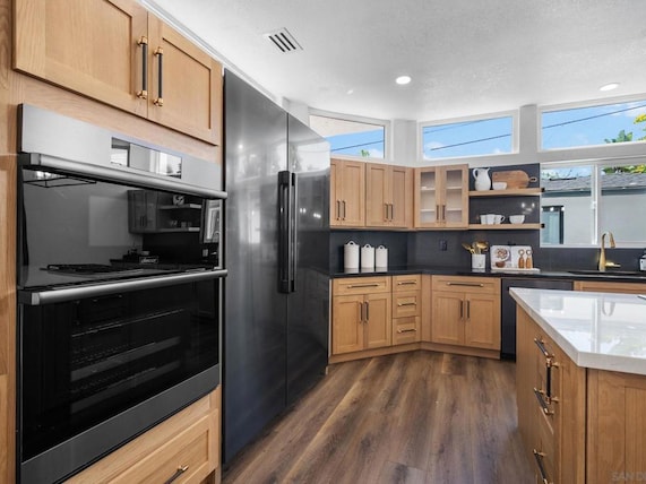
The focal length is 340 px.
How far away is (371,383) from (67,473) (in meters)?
2.36

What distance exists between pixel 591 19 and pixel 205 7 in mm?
2712

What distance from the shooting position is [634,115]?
3681mm

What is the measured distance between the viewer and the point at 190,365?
1500 mm

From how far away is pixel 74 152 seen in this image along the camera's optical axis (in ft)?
3.38

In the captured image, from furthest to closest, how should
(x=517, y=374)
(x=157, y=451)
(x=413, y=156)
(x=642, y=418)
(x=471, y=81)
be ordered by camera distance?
1. (x=413, y=156)
2. (x=471, y=81)
3. (x=517, y=374)
4. (x=157, y=451)
5. (x=642, y=418)

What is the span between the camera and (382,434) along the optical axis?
7.11 ft

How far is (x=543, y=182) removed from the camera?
400cm

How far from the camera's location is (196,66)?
152 centimetres

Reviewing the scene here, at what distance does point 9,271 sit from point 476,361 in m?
3.77

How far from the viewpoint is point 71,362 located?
1030 millimetres

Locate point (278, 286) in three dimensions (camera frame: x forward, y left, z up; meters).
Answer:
(2.21, 0.28, -0.29)

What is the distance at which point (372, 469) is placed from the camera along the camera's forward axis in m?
1.83

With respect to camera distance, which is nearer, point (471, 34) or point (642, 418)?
point (642, 418)

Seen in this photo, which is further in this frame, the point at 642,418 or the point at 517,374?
the point at 517,374

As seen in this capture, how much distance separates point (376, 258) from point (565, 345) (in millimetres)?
3126

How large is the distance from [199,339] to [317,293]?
141 cm

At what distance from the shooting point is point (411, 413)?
2435mm

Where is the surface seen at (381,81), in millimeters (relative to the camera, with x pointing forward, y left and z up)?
(3408, -602, 1622)

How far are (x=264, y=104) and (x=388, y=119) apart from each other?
113 inches

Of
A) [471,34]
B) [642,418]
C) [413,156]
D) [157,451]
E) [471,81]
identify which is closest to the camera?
[642,418]

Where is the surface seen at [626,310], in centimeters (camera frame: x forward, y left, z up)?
(152, -141, -32)

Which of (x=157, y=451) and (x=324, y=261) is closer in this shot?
(x=157, y=451)
